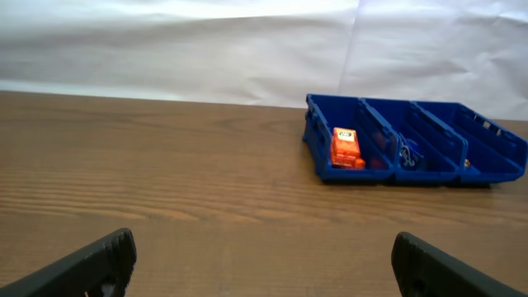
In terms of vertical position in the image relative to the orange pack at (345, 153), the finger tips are further down.
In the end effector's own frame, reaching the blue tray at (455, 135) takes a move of 26.5cm right, 7.9cm down and 29.7cm forward.
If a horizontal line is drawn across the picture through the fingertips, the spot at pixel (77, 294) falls below it.
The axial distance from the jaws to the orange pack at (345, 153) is 29.4cm.
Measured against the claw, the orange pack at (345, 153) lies right.
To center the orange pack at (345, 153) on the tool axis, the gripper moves 11.2cm right and 11.0cm down.
